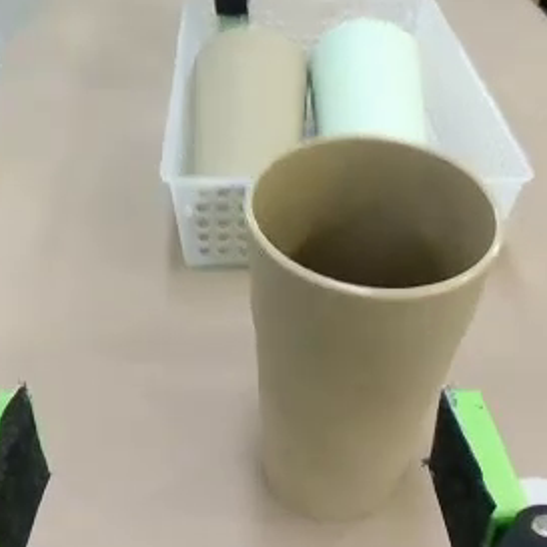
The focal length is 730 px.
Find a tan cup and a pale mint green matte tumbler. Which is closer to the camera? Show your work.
Tan cup: pixel (371, 231), depth: about 28.6 cm
Pale mint green matte tumbler: pixel (367, 65), depth: about 47.4 cm
Compare the depths: 28.6 < 47.4
Closer to the camera: tan cup
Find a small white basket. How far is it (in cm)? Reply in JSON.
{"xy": [469, 131], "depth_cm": 48.7}
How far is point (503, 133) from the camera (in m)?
0.43
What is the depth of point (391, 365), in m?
0.23
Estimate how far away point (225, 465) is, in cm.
33.1
